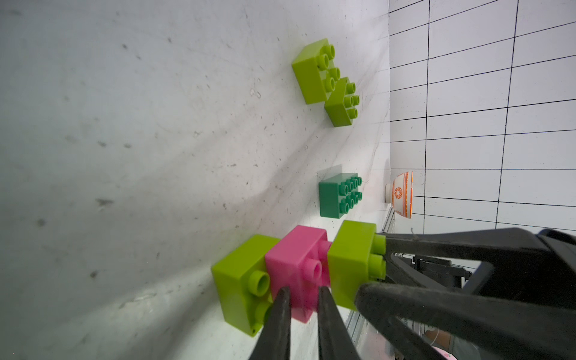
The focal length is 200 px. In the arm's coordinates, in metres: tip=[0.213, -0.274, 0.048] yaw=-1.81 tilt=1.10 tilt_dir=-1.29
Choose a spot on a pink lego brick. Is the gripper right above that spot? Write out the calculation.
Pink lego brick: at (297, 260)
Where the gripper would land: (295, 294)
Offset right in the picture ≈ -0.003 m
Offset up in the picture ≈ 0.017 m
Picture right, in the arm's axes = (cos(yaw), sin(yaw)) = (cos(-1.81), sin(-1.81)) = (-0.237, -0.972)
Picture up, in the arm's axes = (-sin(yaw), cos(yaw)) = (0.972, -0.237)
Move = offset right · picture right + offset up · picture up = -0.003 · (-0.237, -0.972) + 0.017 · (0.972, -0.237) = (0.017, -0.001) m
Goal = tip + move = (0.213, -0.274) + (0.017, -0.001) = (0.230, -0.275) m
Distance to move = √(0.017² + (-0.001)²) = 0.017 m
Lined up (within 0.02 m)? 0.017 < 0.02, so yes
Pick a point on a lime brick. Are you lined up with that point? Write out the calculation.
Lime brick: at (357, 265)
Where the gripper would land: (295, 294)
Offset right in the picture ≈ 0.016 m
Offset up in the picture ≈ 0.012 m
Picture right, in the arm's axes = (cos(yaw), sin(yaw)) = (cos(-1.81), sin(-1.81)) = (-0.237, -0.972)
Picture up, in the arm's axes = (-sin(yaw), cos(yaw)) = (0.972, -0.237)
Move = offset right · picture right + offset up · picture up = 0.016 · (-0.237, -0.972) + 0.012 · (0.972, -0.237) = (0.008, -0.018) m
Goal = tip + move = (0.213, -0.274) + (0.008, -0.018) = (0.221, -0.292) m
Distance to move = √(0.008² + (-0.018)²) = 0.01970 m
Lined up (within 0.02 m)? 0.01970 < 0.02, so yes
